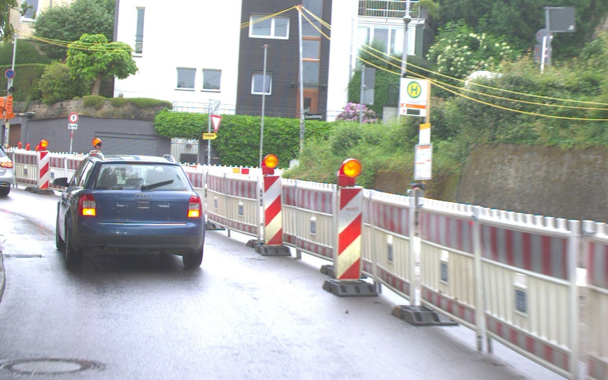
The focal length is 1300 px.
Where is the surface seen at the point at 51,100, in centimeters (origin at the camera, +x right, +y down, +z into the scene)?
(-1100, -389, 5670)

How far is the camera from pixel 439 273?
457 inches

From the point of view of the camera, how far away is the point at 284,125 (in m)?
53.3

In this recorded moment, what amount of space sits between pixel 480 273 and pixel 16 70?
4683cm

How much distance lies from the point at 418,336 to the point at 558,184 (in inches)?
703

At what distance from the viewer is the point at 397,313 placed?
40.9 feet

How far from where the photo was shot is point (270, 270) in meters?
16.2

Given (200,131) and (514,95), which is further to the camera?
(200,131)

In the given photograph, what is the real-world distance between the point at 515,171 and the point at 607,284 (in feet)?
73.6

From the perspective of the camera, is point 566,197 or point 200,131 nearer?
point 566,197

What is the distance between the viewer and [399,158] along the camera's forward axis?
3533 centimetres

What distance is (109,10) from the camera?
68.4 meters

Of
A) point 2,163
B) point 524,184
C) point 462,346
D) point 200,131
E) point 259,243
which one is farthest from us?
point 200,131

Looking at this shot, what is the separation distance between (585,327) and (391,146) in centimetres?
2819

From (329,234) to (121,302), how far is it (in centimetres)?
489

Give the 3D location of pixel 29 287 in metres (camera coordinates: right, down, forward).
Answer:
(-2.85, 1.00, 13.52)

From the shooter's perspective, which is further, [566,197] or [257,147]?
[257,147]

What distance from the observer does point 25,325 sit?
1093cm

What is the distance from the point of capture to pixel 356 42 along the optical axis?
56493 mm

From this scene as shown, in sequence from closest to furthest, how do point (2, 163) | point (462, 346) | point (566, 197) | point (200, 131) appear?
point (462, 346) → point (566, 197) → point (2, 163) → point (200, 131)

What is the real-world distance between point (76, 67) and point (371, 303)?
44607mm

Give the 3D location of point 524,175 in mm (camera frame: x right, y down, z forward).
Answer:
(5001, -323, 29439)

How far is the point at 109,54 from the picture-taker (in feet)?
175
